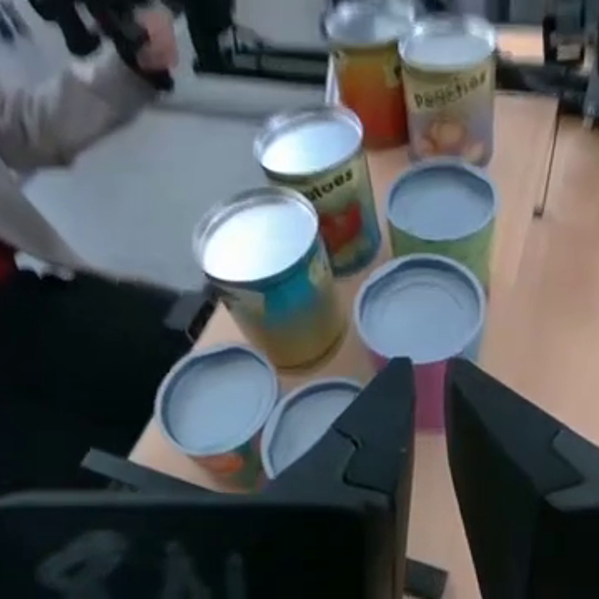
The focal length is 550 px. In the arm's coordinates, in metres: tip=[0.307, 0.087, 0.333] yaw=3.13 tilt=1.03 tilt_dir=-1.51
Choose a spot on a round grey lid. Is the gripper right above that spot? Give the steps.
Round grey lid: pixel (218, 391)
Spot straight below the gripper: (453, 571)
Error right in the picture: about -0.114 m
Error up in the picture: about 0.084 m
Picture right, in the arm's axes = (cos(yaw), sin(yaw)) = (cos(3.13), sin(3.13)) = (-1.000, 0.012)
Picture up, in the arm's axes = (-sin(yaw), cos(yaw)) = (-0.012, -1.000)
Move = error right * picture right + error up * picture up = -0.114 * (-1.000, 0.012) + 0.084 * (-0.012, -1.000) = (0.113, -0.085) m
New position = tip + move = (0.307, 0.087) + (0.113, -0.085) = (0.420, 0.002) m
Distance to move = sqrt(0.113^2 + (-0.085)^2) = 0.141 m
Lined up (within 0.02 m)? 0.141 >= 0.02, so no
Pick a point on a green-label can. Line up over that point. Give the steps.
Green-label can: pixel (443, 200)
Spot straight below the gripper: (453, 571)
Error right in the picture: about 0.011 m
Error up in the picture: about 0.180 m
Picture right, in the arm's axes = (cos(yaw), sin(yaw)) = (cos(3.13), sin(3.13)) = (-1.000, 0.012)
Picture up, in the arm's axes = (-sin(yaw), cos(yaw)) = (-0.012, -1.000)
Move = error right * picture right + error up * picture up = 0.011 * (-1.000, 0.012) + 0.180 * (-0.012, -1.000) = (-0.013, -0.180) m
New position = tip + move = (0.307, 0.087) + (-0.013, -0.180) = (0.294, -0.093) m
Distance to move = sqrt((-0.013)^2 + (-0.180)^2) = 0.180 m
Lined up before the move (within 0.02 m)? 0.180 >= 0.02, so no
